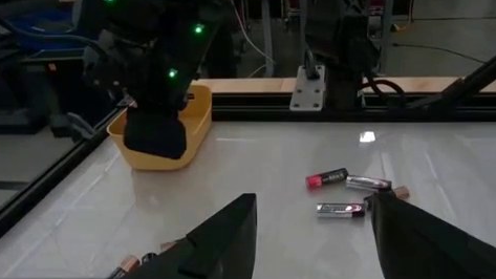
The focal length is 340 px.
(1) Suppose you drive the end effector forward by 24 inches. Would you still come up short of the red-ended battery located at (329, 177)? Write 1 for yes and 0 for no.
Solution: 0
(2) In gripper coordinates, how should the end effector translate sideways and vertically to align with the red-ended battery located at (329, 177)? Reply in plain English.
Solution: It's 1.7 inches right and 4.4 inches down in the gripper's frame.
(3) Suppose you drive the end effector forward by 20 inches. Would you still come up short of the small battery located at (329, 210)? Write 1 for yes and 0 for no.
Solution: 0
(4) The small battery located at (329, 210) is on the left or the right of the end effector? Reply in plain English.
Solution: That's right.
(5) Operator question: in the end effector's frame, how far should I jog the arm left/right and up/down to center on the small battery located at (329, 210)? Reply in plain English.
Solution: To center the small battery located at (329, 210) on the tool axis, the gripper moves 1.5 inches right and 4.8 inches down.
